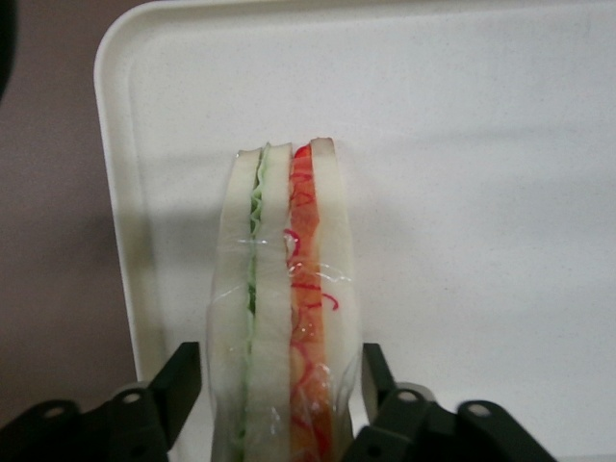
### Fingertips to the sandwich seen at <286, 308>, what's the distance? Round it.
Looks like 4 cm.

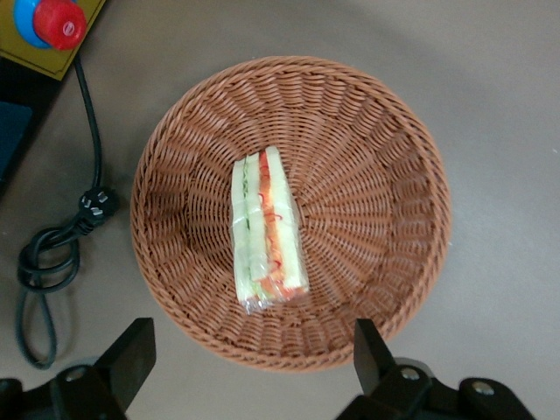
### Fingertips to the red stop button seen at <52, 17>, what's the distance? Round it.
Looks like 30 cm.

